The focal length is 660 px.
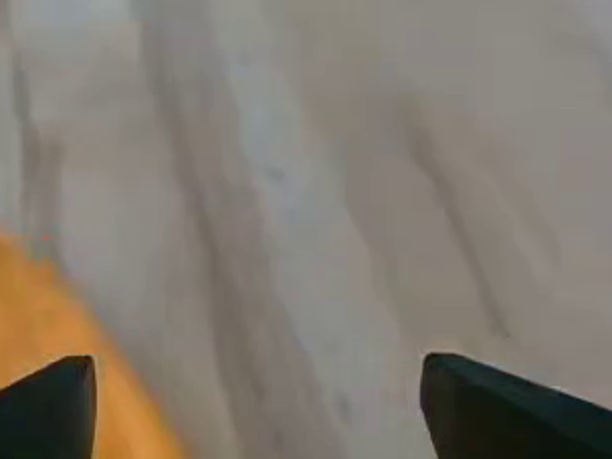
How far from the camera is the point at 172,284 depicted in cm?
19.5

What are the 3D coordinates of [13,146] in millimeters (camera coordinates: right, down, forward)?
(-109, -31, 231)

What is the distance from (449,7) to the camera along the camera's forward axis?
0.898 feet

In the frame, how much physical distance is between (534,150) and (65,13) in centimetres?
19.6

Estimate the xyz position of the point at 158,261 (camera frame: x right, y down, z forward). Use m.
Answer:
(-0.046, 0.010, 0.199)

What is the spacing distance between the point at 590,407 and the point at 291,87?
0.18 meters

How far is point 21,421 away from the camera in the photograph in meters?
0.07

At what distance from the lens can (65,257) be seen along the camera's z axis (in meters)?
0.20

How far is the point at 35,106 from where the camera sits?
244 millimetres

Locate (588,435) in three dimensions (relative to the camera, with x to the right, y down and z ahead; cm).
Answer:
(3.0, 2.2, 7.6)

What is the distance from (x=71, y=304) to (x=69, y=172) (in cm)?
6.0

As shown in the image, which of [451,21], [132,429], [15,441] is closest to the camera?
[15,441]

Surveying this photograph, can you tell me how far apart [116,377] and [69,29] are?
0.17 m

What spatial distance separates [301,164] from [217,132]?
34 mm

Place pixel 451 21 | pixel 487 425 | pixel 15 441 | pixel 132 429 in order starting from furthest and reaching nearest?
pixel 451 21 > pixel 132 429 > pixel 487 425 > pixel 15 441

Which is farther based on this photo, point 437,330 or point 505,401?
point 437,330

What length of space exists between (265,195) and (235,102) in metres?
0.05

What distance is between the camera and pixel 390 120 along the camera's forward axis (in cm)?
23.7

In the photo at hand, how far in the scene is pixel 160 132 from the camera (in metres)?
0.23

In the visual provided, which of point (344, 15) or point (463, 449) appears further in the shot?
point (344, 15)

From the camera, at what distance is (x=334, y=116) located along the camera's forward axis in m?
0.24

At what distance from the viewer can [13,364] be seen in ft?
0.56

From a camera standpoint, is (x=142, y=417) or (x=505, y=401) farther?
(x=142, y=417)
